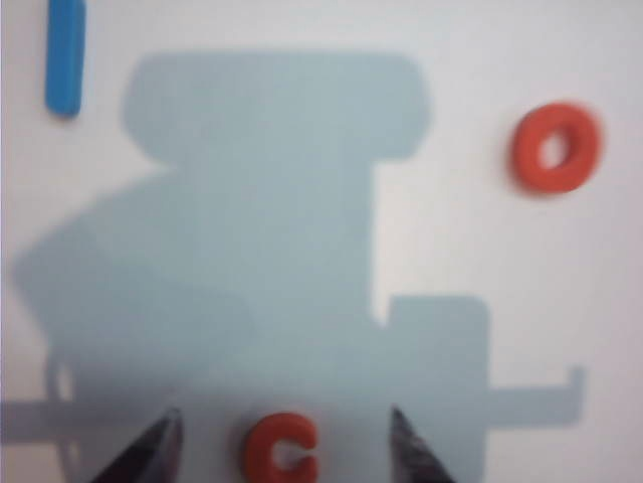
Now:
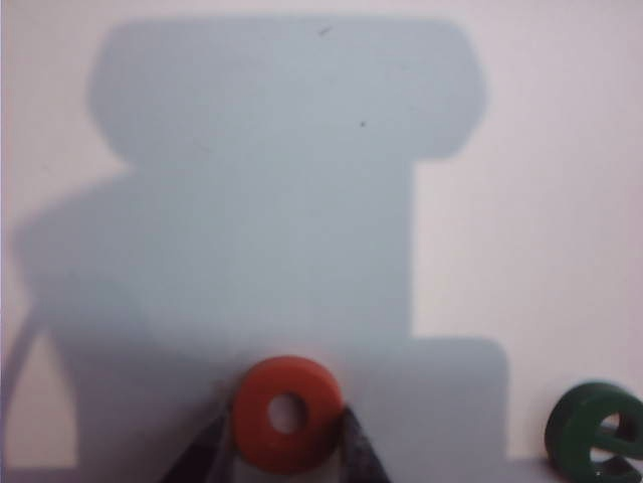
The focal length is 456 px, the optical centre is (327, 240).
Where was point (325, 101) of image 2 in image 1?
out of view
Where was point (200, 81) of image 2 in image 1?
out of view
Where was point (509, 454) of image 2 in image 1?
out of view
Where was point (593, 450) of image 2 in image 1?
out of view
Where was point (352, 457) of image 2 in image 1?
on the gripper
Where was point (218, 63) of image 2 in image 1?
out of view
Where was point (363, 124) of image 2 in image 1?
out of view
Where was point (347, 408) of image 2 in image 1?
on the gripper
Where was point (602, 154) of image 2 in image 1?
out of view
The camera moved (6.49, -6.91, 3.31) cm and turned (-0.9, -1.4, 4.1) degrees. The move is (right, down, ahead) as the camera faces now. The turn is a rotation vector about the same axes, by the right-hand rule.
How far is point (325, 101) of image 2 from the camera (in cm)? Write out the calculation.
In image 1: out of view, so can't triangulate
Depth by eye ~ 9.5 cm
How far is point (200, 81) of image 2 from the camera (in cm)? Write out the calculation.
In image 1: out of view, so can't triangulate
Depth by eye ~ 9.4 cm
